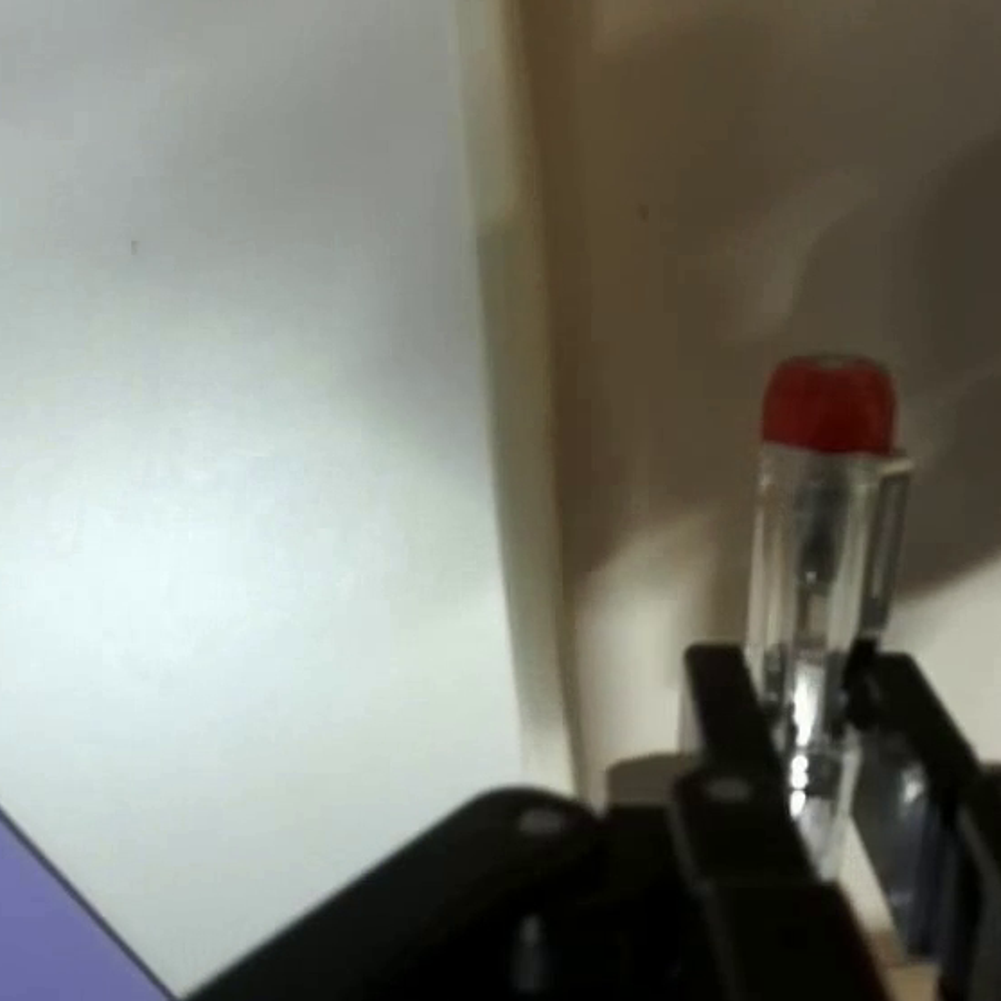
Query: the depth at the red cap? Answer in centimeters.
Result: 15 cm.
